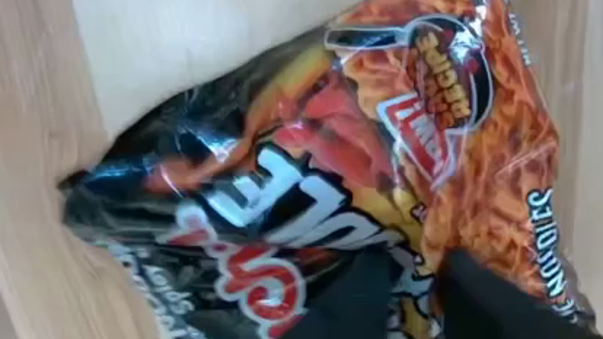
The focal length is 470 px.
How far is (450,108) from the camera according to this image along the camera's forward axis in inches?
3.47

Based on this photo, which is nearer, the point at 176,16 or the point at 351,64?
the point at 351,64

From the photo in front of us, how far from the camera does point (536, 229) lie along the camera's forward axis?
96mm

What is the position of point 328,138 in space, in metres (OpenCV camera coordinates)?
(0.005, -0.006, 0.087)

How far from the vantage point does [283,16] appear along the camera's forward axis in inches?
4.18

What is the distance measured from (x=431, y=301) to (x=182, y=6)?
82mm

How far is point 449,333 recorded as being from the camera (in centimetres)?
8.7

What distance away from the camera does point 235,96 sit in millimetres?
97

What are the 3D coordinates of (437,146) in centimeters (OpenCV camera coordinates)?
(2.6, -0.4, 8.8)

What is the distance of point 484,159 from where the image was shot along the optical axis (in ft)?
0.299

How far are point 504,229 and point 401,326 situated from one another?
0.030m

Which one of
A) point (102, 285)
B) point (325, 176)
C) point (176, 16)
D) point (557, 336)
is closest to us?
point (557, 336)

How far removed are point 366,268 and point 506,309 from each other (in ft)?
0.092

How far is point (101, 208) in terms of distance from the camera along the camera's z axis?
0.335 ft

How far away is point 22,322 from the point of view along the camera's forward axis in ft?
0.476

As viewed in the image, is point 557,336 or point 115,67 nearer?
point 557,336

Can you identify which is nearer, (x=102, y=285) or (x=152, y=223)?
(x=152, y=223)

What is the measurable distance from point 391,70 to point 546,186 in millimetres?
45

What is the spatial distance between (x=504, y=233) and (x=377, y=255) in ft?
0.089

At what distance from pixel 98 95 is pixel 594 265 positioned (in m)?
0.136

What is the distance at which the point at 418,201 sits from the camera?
8.7 centimetres

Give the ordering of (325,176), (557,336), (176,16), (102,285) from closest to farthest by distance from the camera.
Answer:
1. (557,336)
2. (325,176)
3. (176,16)
4. (102,285)

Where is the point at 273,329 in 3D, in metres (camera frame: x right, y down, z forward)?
(-0.006, 0.034, 0.101)
